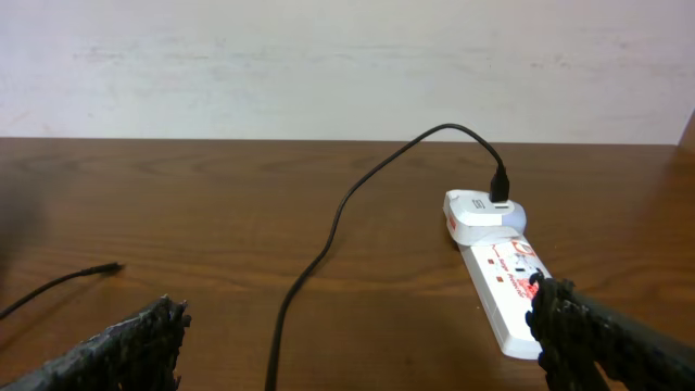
The depth of point x=17, y=281 is 33.0 cm.
From the lens, point x=90, y=103 is about 59.1 cm away.
In the real scene, point x=554, y=129 and point x=517, y=112 are separated by 7.5 cm, point to point.
Measured from the camera, point x=188, y=222 is 41.2 cm away.
Measured in 3D, the distance from point x=41, y=312 to point x=464, y=251 is 38.5 cm.
From where the picture was taken, point x=41, y=312 is about 30.0 cm away.
